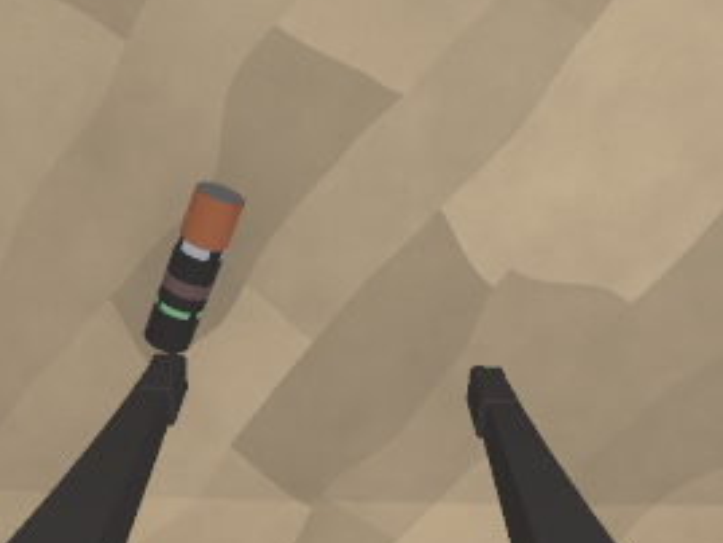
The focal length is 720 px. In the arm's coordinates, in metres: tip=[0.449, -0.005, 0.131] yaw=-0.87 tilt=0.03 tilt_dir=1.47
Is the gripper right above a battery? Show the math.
Battery: pixel (192, 267)
Spot straight below the gripper: (333, 300)
Offset right in the image ≈ -0.040 m
Offset up in the image ≈ 0.015 m
Image right, in the arm's axes = (cos(yaw), sin(yaw)) = (cos(-0.87), sin(-0.87)) = (0.645, -0.764)
Image up, in the arm's axes = (-sin(yaw), cos(yaw)) = (0.764, 0.645)
Move = offset right · image right + offset up · image up = -0.040 · (0.645, -0.764) + 0.015 · (0.764, 0.645) = (-0.014, 0.040) m
Target = tip + move = (0.449, -0.005) + (-0.014, 0.040) = (0.435, 0.035) m
Distance to move = √((-0.014)² + 0.040²) = 0.042 m
Lined up (within 0.02 m)? 0.042 ≥ 0.02, so no
